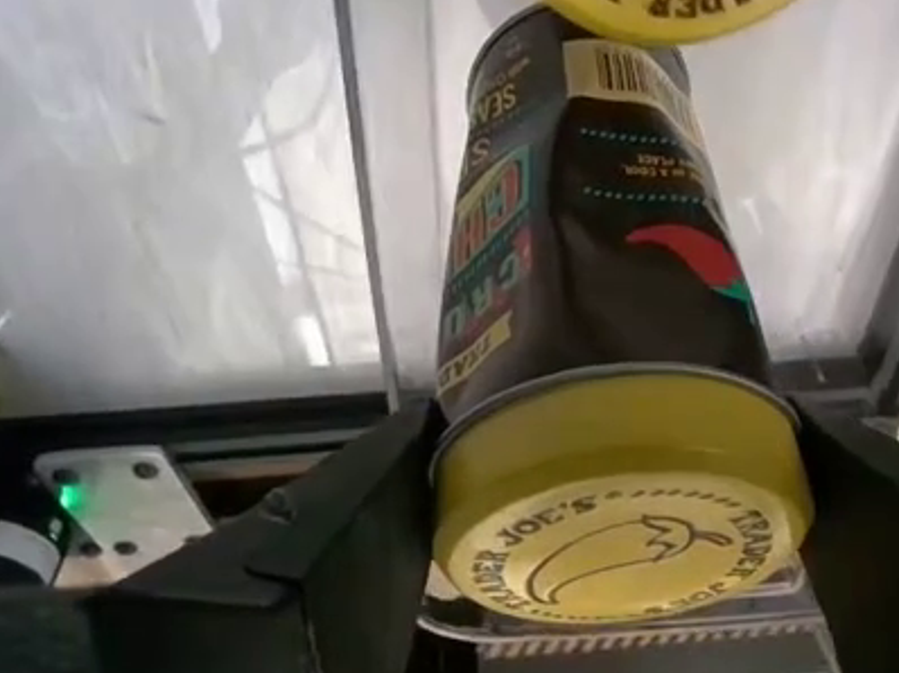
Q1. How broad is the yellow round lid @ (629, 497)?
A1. approx. 4.3 centimeters

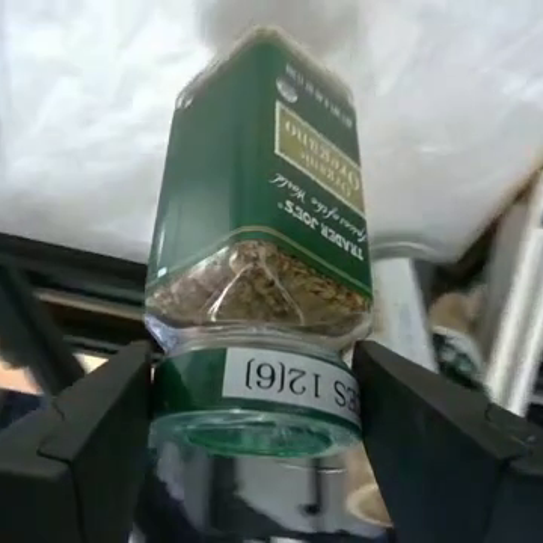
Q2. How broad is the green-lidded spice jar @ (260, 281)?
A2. approx. 5.3 centimeters

